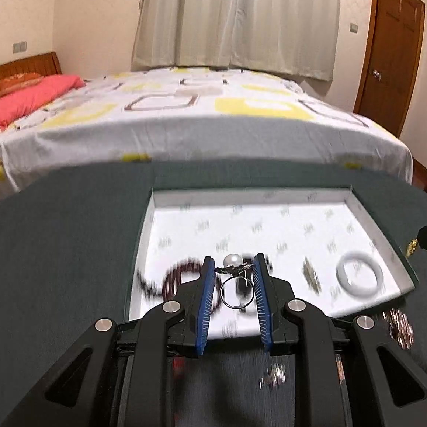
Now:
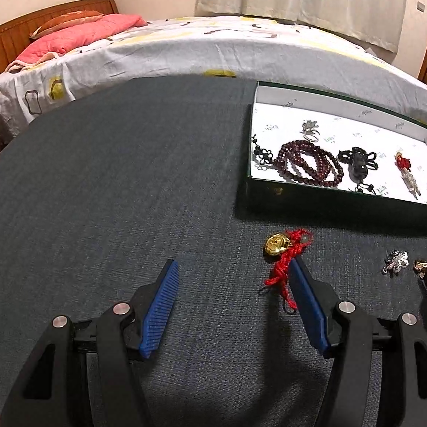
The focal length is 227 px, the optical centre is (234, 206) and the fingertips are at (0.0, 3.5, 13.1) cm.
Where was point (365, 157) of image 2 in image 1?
[251, 268]
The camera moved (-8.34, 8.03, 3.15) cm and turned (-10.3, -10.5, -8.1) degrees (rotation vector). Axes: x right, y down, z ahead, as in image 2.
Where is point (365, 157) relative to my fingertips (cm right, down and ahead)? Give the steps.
Same point in image 1: (251, 268)
Lens distortion: too large to triangulate
Depth by eye ≈ 21.5 cm
Right of the camera ≈ 14.4 cm
Down from the camera ≈ -5.5 cm
Offset = (right, down, depth) - fingertips = (14.4, -5.5, 21.5) - (0.0, 3.5, 13.1) = (14.4, -9.0, 8.4) cm
Between the fingers? no
